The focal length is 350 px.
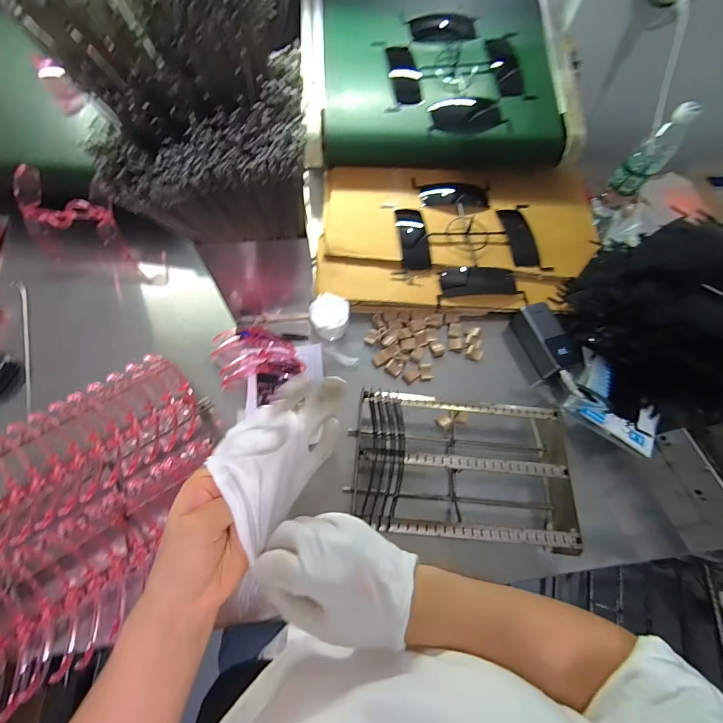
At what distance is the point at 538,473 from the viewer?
0.49 metres

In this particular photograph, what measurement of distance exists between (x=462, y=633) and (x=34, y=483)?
1.661 feet

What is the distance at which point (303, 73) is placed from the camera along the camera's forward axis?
0.71m

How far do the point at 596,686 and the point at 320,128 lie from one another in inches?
34.11

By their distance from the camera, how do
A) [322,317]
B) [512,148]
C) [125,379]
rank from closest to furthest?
[125,379] → [322,317] → [512,148]

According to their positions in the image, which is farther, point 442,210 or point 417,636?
point 442,210

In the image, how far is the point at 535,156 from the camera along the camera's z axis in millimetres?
771

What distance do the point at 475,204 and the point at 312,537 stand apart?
2.774ft

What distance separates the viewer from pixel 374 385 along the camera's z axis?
0.62 metres

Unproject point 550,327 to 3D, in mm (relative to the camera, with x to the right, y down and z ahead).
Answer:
(335, -60, 616)

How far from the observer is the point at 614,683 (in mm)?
267

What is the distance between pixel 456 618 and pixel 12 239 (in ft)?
3.17

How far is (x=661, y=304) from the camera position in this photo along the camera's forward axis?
534mm

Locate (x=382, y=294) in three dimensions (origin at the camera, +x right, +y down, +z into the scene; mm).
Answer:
(40, -124, 641)

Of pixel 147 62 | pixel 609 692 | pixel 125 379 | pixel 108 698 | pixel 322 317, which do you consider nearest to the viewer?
pixel 108 698

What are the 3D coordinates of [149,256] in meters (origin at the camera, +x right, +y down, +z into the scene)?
(-0.551, -0.274, 0.897)

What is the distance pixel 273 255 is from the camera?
72.0 centimetres

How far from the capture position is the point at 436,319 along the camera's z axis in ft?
2.12

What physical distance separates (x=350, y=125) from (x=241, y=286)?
0.41 metres

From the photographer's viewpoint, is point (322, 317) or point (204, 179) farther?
point (322, 317)

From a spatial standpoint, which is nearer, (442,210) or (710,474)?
(710,474)

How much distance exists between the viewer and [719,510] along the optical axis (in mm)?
520

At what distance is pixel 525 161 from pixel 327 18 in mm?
529
